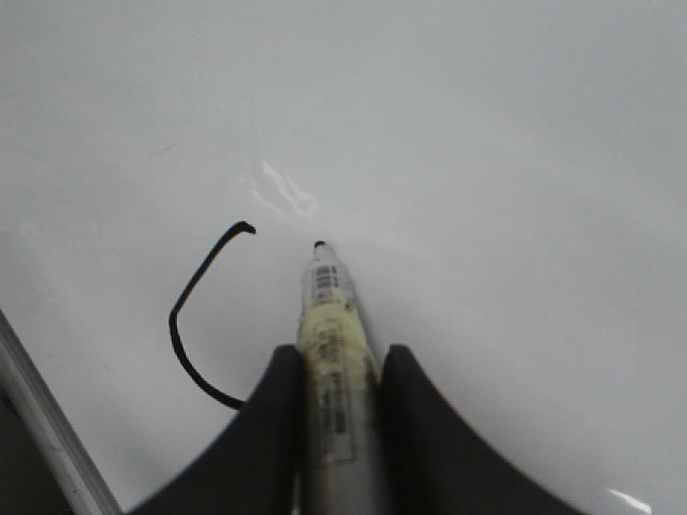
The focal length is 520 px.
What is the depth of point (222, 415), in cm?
20.0
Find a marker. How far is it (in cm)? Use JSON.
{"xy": [345, 474], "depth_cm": 7.9}
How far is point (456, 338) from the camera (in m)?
0.164
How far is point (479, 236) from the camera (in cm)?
16.3
